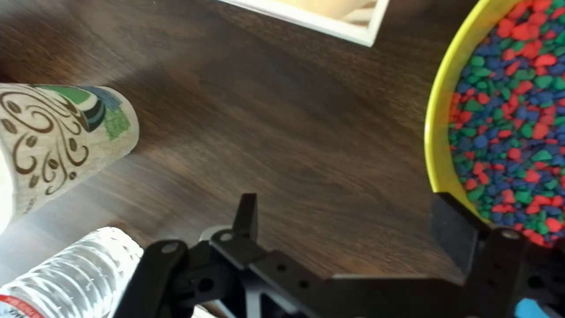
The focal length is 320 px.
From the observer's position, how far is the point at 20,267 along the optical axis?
1.127 ft

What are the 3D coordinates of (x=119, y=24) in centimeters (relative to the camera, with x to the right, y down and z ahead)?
(-12.0, -9.9, 23.6)

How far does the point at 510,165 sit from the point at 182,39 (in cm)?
23.2

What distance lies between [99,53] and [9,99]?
95 millimetres

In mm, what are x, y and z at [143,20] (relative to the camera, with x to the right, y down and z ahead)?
(-101, -100, 230)

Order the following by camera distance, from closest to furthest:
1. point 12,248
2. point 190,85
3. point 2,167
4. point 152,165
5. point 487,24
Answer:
1. point 2,167
2. point 487,24
3. point 190,85
4. point 152,165
5. point 12,248

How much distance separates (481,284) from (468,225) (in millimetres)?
50

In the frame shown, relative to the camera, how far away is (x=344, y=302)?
0.248ft

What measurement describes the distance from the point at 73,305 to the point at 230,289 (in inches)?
6.79

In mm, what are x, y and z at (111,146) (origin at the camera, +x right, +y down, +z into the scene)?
(-120, -10, 225)

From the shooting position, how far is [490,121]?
0.199 metres

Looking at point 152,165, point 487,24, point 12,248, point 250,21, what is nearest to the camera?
point 487,24

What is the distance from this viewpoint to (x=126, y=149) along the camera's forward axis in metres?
0.249

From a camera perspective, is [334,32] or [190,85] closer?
[334,32]

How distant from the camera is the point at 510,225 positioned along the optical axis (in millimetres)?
214

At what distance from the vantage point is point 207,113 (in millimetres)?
240

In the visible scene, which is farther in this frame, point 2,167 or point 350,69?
point 350,69

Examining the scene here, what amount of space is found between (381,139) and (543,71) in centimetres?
9.6

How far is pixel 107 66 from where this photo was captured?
247 millimetres

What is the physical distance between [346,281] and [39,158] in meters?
0.166

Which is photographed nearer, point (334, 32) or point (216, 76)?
point (334, 32)

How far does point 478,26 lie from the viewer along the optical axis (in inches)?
6.71

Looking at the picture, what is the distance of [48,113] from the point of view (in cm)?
18.0
